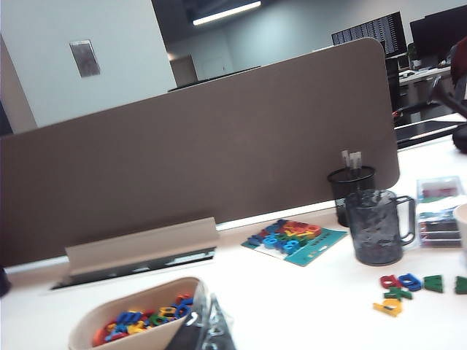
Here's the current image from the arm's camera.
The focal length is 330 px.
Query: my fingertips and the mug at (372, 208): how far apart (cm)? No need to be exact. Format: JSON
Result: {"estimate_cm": 44}
